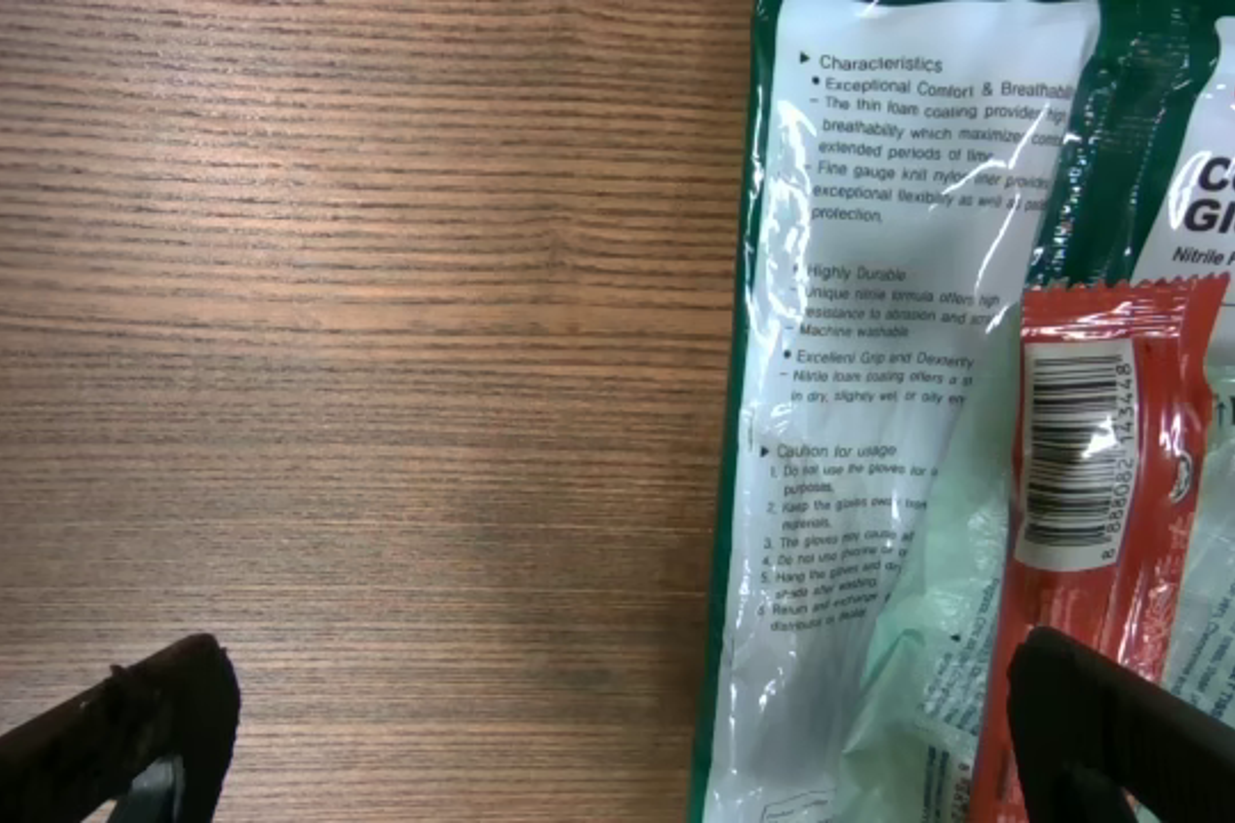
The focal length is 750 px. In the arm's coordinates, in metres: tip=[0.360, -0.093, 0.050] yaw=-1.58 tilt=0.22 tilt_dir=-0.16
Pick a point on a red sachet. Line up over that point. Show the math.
Red sachet: at (1103, 481)
Going straight down, the gripper lands at: (609, 512)
Gap right in the picture ~ 0.065 m
Gap up in the picture ~ 0.024 m
Picture right, in the arm's axes = (cos(yaw), sin(yaw)) = (cos(-1.58), sin(-1.58)) = (-0.009, -1.000)
Picture up, in the arm's axes = (-sin(yaw), cos(yaw)) = (1.000, -0.009)
Move = gap right * picture right + gap up * picture up = 0.065 * (-0.009, -1.000) + 0.024 * (1.000, -0.009) = (0.023, -0.065) m
Target = tip + move = (0.360, -0.093) + (0.023, -0.065) = (0.383, -0.158) m
Length of the move = sqrt(0.023**2 + (-0.065)**2) = 0.069 m
Lined up before the move (within 0.02 m)? 0.069 >= 0.02, so no
